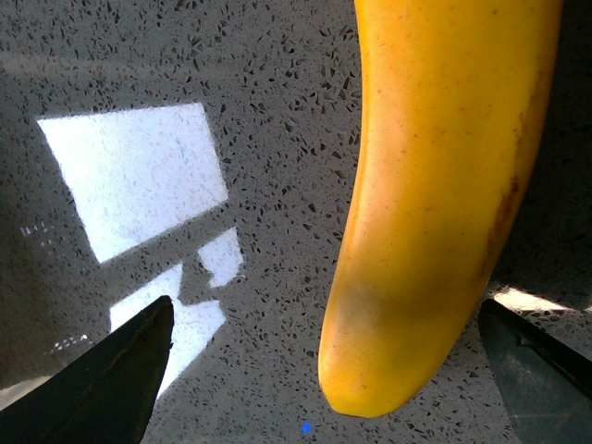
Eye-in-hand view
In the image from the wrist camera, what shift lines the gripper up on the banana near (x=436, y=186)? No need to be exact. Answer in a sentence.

Translate 2cm to the right and 4cm up.

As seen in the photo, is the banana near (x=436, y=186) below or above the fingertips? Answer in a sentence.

The banana near (x=436, y=186) appears above the fingertips in the photo.

